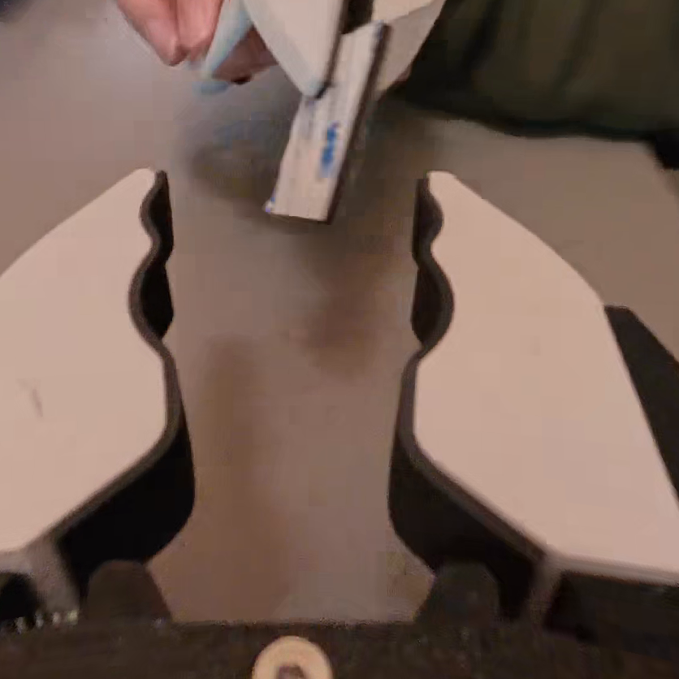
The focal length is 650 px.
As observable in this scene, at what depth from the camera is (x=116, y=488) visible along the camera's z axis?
2.70 inches

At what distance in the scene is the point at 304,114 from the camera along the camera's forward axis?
5.53 inches

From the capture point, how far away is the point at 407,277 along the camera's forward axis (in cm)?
25.4

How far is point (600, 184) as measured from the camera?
1.034 ft

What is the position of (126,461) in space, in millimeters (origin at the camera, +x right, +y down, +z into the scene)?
(-23, 12, 71)

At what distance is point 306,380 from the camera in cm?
21.9

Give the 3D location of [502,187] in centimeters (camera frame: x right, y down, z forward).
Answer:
(7.4, -7.3, 29.9)

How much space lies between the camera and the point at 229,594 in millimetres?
180

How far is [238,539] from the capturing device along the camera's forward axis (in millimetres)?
187

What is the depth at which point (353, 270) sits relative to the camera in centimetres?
25.0

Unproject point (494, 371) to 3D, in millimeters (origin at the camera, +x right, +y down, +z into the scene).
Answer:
(19, 3, 84)

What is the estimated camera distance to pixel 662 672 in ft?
0.197
